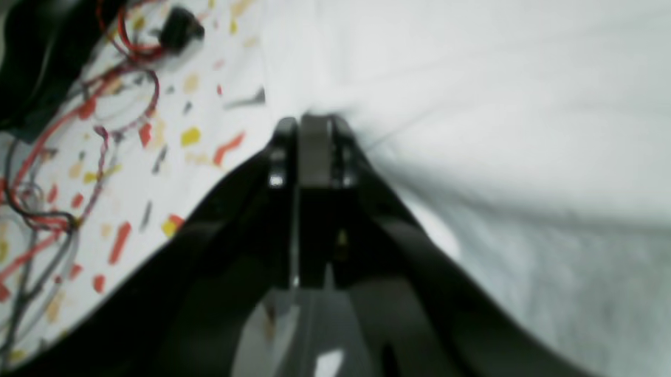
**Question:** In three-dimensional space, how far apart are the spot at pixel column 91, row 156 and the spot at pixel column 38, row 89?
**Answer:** about 2.4 inches

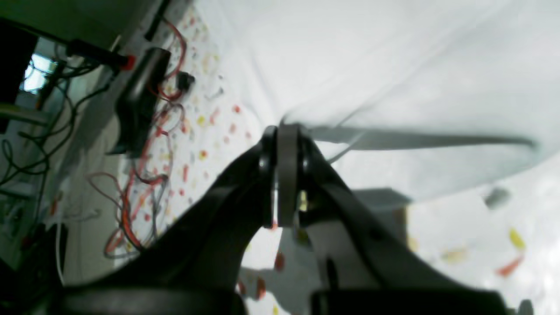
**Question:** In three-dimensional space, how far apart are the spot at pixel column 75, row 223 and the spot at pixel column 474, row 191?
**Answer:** about 25.0 inches

